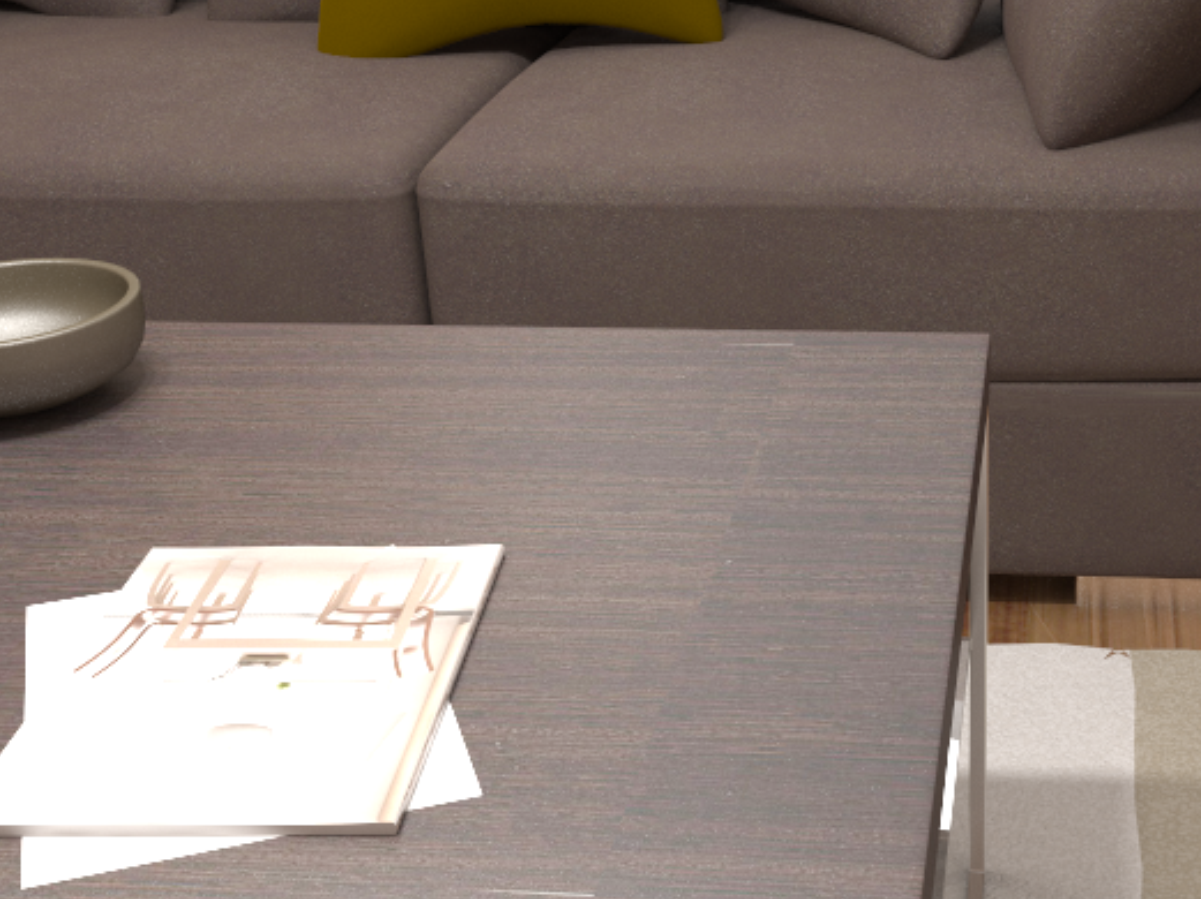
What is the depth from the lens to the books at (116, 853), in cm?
122.6
